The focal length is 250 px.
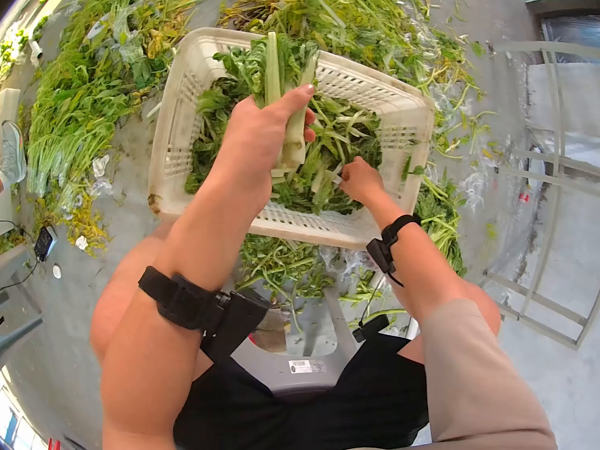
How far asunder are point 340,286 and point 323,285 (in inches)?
2.82

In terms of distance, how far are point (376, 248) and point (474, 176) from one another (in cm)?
79.9

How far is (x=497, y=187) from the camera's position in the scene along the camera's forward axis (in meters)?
0.942

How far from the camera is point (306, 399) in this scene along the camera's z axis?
0.401 meters

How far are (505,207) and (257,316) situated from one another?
1421 mm

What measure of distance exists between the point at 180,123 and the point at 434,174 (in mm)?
860

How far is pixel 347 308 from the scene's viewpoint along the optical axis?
2.958 ft

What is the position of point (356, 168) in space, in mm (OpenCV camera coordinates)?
(122, -123, 515)

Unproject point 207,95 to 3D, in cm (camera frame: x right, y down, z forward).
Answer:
(-22.0, -30.6, 49.3)

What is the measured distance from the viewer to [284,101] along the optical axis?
0.199 m

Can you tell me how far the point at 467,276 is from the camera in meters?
1.022

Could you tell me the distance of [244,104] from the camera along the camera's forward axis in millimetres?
219

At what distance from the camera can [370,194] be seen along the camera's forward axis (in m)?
0.478

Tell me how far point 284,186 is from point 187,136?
272 mm

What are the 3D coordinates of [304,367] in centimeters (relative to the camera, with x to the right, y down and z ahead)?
(0.5, 28.5, 43.2)

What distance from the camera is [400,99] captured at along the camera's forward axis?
472 millimetres

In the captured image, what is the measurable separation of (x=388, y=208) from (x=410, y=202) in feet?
0.250

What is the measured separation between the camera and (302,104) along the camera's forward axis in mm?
215
